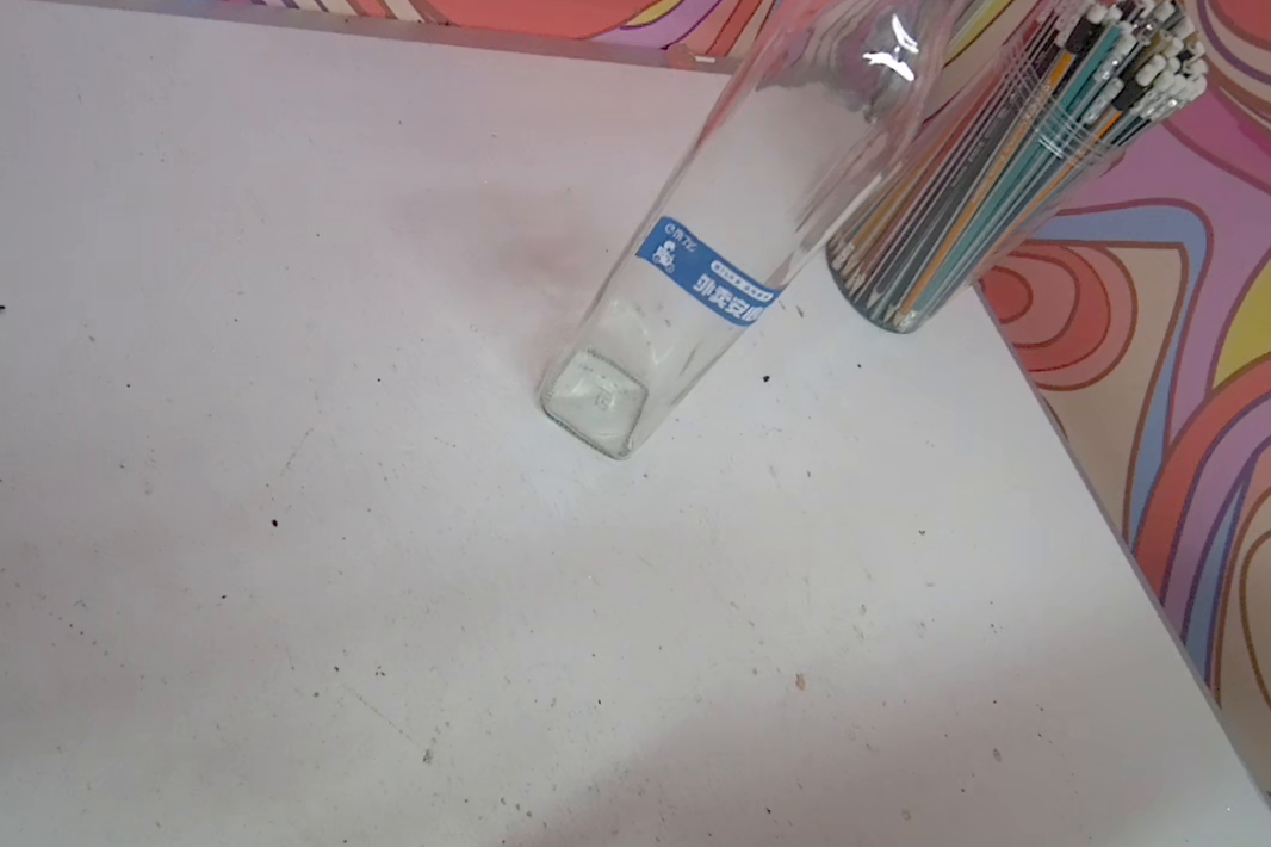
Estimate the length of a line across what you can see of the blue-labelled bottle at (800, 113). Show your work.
Actual span ≈ 5.8 cm
Edges: (736, 72), (893, 173)
Span in the image = √((893 - 736)² + (173 - 72)²) = 187 px
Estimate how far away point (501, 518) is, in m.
0.353
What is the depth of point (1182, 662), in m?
0.514
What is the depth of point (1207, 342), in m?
0.547
